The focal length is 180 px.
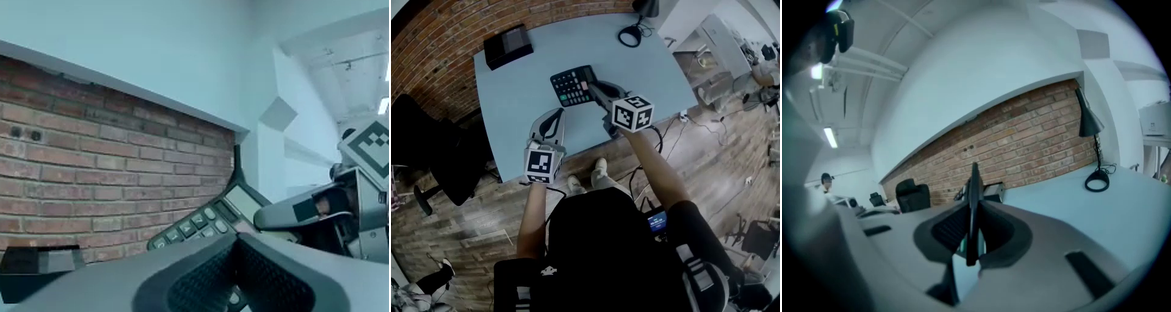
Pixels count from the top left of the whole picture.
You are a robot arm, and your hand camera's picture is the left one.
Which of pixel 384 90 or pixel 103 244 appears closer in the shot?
pixel 103 244

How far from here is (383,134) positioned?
117mm

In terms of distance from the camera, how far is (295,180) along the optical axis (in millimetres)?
2017

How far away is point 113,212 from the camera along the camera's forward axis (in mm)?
684

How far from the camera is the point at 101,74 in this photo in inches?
22.24

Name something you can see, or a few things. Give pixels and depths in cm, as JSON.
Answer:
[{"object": "calculator", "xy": [199, 223], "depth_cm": 21.2}]

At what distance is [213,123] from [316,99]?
2.67 m

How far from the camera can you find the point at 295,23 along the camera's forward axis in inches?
39.24

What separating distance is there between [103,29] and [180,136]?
57.1 centimetres

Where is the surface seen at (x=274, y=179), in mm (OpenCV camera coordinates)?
(543, 167, 1149)

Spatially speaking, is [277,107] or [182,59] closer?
[182,59]

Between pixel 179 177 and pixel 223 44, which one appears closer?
pixel 179 177

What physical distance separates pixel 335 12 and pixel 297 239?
1.48 meters

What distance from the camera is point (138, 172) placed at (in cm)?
76.8

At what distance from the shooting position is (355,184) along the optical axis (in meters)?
0.13

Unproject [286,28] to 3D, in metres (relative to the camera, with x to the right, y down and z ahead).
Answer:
(0.653, -0.987, 1.054)

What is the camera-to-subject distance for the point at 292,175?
1.94 meters

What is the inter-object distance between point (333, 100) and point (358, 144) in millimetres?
4730
